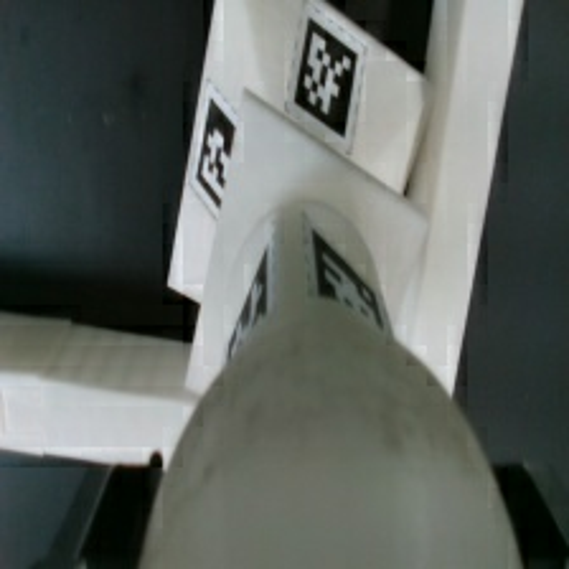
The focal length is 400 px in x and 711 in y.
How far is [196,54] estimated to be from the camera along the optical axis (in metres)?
0.167

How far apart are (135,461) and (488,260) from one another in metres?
0.168

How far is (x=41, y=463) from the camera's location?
0.679ft

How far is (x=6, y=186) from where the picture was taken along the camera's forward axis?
176 millimetres

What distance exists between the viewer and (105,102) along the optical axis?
6.71 inches

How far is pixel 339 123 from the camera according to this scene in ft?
0.506

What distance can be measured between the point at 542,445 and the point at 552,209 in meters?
0.074

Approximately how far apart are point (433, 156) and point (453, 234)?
19 mm

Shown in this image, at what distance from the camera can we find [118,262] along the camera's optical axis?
0.185 m

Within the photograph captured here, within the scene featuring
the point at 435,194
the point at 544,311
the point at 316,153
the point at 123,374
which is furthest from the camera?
the point at 544,311

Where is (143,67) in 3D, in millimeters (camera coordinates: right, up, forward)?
(-60, 50, 168)

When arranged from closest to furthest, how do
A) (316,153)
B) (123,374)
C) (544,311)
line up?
(316,153)
(123,374)
(544,311)

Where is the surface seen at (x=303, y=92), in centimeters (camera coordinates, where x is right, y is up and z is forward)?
(0.6, 4.0, 15.3)

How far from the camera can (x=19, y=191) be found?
0.177m

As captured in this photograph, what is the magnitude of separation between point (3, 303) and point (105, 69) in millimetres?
82

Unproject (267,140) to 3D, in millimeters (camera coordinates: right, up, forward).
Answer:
(-6, 24, 122)

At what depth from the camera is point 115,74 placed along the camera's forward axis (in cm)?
16.8

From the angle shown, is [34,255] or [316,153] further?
[34,255]

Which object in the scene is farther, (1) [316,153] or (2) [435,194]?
(2) [435,194]

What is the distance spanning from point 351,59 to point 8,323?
0.164 m

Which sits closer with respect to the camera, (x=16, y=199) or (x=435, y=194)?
(x=435, y=194)

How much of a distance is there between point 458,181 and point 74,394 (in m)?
0.159

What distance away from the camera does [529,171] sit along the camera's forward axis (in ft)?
0.599
